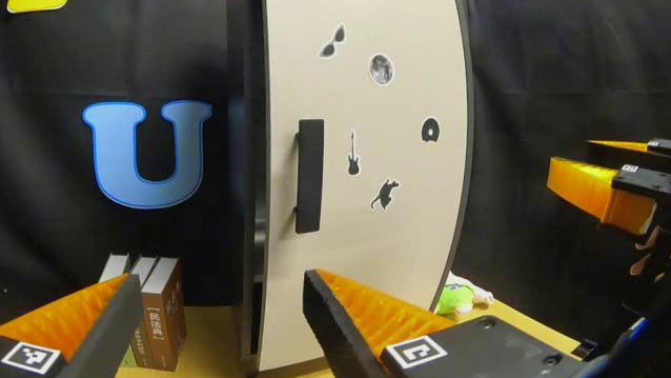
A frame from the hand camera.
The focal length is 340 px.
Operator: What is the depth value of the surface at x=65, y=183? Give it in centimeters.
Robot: 61.4 cm
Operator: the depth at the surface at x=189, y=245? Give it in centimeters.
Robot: 83.7 cm
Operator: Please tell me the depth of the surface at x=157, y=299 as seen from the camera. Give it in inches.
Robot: 19.4 in
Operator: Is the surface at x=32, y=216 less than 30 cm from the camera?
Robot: no
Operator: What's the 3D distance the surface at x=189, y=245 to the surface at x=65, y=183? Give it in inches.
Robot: 14.8 in
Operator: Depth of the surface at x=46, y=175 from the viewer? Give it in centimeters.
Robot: 57.8 cm
